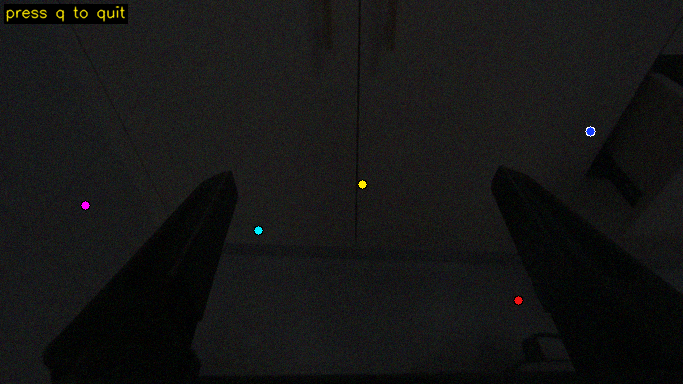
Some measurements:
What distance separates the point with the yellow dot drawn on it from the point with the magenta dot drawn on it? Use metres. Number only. 0.453
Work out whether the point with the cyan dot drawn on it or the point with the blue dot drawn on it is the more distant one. point with the cyan dot drawn on it
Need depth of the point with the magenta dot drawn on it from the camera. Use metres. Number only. 0.544
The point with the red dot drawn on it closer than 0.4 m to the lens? No.
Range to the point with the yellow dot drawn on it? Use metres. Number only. 0.629
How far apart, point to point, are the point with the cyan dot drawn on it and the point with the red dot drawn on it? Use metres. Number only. 0.598
